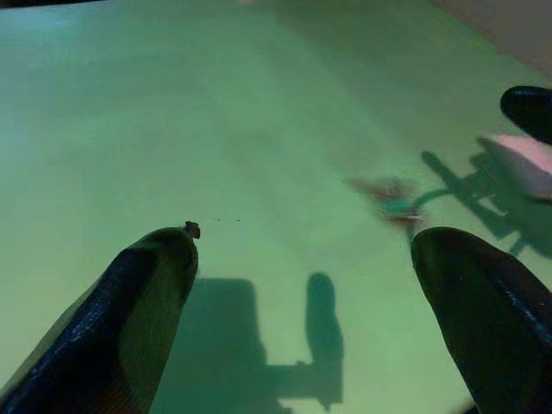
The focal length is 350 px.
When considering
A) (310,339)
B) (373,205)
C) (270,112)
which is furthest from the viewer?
(270,112)

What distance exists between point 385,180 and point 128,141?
0.21 meters

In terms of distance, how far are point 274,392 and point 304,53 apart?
1.112 ft

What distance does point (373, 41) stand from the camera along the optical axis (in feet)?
1.41

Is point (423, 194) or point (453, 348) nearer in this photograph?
point (453, 348)

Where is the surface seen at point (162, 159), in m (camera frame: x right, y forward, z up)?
(-0.089, 0.267, 0.038)

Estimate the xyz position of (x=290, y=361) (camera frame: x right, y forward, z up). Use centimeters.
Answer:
(0.6, 19.1, -8.4)

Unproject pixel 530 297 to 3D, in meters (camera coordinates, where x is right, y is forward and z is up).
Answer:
(0.046, 0.064, -0.016)

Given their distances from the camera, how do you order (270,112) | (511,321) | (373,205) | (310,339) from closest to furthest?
(511,321), (310,339), (373,205), (270,112)

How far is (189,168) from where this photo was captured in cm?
26.4

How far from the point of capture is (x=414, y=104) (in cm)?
35.7

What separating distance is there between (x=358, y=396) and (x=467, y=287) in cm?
13.5

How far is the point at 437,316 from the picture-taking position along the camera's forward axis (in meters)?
0.09

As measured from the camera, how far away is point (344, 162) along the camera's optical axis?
0.29 metres

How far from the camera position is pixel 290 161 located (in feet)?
0.93

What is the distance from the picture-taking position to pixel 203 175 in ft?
0.86

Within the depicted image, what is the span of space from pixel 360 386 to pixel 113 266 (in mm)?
162

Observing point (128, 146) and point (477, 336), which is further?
point (128, 146)

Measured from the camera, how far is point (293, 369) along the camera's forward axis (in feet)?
0.62

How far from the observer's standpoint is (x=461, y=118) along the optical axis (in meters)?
0.35

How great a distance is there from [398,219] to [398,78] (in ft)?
0.66

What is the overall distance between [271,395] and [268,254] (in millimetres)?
83

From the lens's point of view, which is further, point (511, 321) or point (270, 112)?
point (270, 112)
